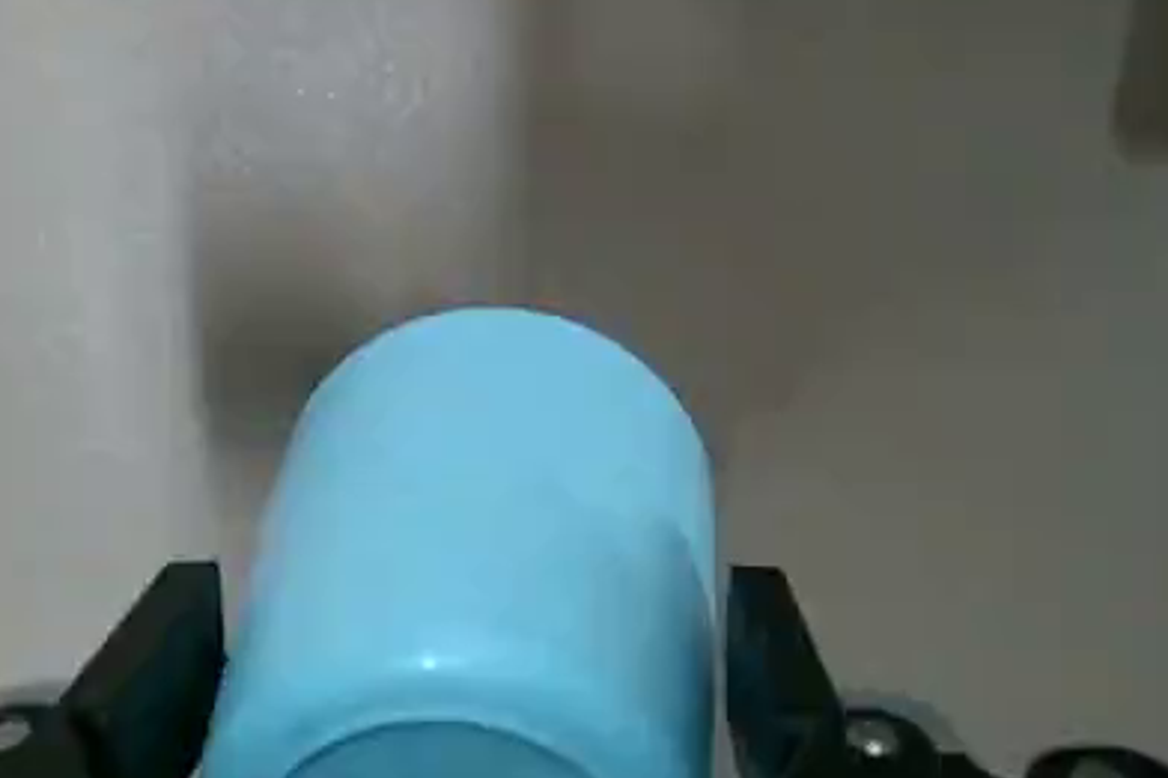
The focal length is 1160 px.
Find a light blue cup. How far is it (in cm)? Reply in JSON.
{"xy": [460, 743], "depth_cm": 11.2}
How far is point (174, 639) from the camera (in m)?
0.13
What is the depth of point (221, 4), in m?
0.18
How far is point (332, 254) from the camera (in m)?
0.19
